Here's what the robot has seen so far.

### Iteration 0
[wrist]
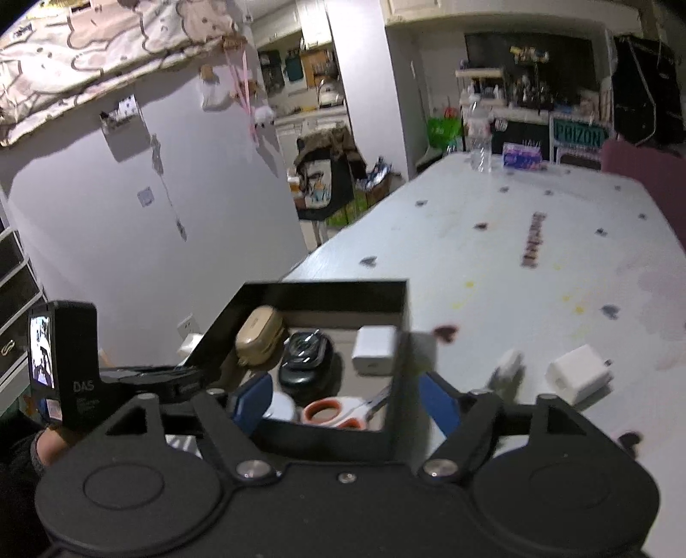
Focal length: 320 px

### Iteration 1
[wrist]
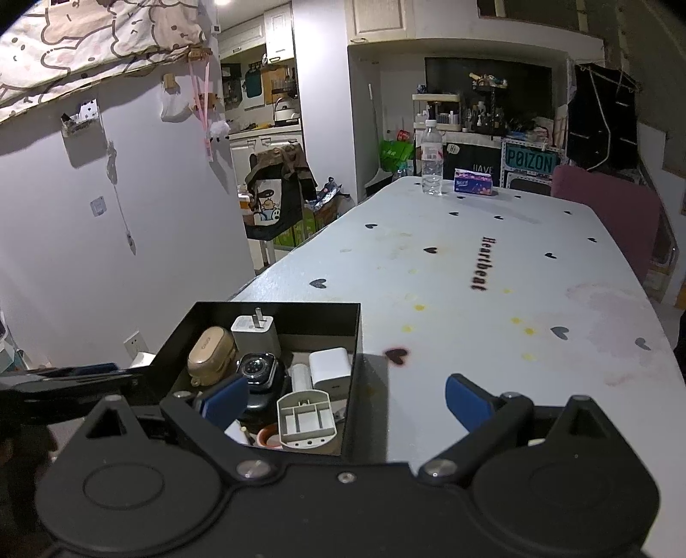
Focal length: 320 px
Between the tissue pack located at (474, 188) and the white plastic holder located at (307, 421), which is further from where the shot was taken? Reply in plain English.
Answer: The tissue pack is further.
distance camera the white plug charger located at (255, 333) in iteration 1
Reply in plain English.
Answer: The camera is 32.2cm from the white plug charger located at (255, 333) in iteration 1.
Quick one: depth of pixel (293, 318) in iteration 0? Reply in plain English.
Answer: About 38.3cm from the camera.
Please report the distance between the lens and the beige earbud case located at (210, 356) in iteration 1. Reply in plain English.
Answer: Close to 31.0cm.
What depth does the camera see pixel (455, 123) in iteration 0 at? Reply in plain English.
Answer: I'd say 200.7cm.
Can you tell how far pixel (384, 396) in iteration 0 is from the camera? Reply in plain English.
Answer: I'd say 28.3cm.
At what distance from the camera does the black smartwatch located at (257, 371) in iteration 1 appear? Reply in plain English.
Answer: 28.3cm or so.
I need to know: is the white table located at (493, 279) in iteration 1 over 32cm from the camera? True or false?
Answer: true
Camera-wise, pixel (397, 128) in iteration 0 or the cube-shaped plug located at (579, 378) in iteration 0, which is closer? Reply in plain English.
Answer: Pretty sure it's the cube-shaped plug located at (579, 378) in iteration 0.
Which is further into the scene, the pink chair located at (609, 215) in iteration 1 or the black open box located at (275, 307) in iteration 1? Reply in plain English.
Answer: The pink chair is more distant.
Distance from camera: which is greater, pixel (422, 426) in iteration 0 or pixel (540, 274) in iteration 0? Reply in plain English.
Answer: I'd go with pixel (540, 274) in iteration 0.
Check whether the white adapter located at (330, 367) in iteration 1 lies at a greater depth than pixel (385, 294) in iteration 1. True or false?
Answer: false
